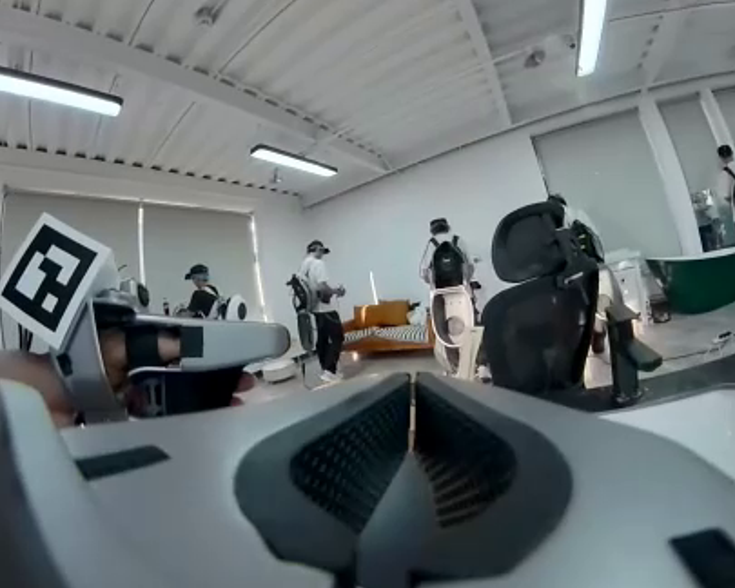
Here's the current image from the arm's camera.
Point (489,472) lies at roughly 0.07 metres from the camera.
The 3D distance between point (608,225) and point (269,91) comes to 4.02 metres.
The distance from the camera to point (392,269) is 4.12 metres.
